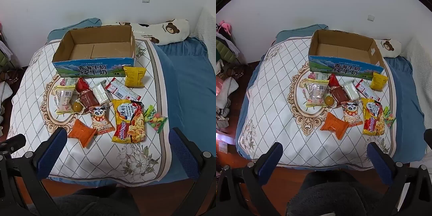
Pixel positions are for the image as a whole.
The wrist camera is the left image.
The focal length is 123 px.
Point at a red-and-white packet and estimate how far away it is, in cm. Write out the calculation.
Location: (122, 92)
Opposite edges: (109, 82), (135, 100)
Size in the image = √((135 − 109)² + (100 − 82)²) = 32 px
Physical size ≈ 13.3 cm
Distance from the camera = focal length × physical size / size in the image = 123 × 13.3 / 32 = 51.1 cm
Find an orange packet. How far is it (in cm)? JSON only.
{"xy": [83, 134], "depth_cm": 42.2}
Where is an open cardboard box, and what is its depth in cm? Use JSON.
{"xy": [95, 68], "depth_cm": 47.3}
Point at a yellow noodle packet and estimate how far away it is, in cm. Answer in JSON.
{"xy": [130, 123], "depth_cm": 43.1}
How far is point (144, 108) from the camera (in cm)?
47.0
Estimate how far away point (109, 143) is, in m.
0.42
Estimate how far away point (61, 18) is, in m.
1.19
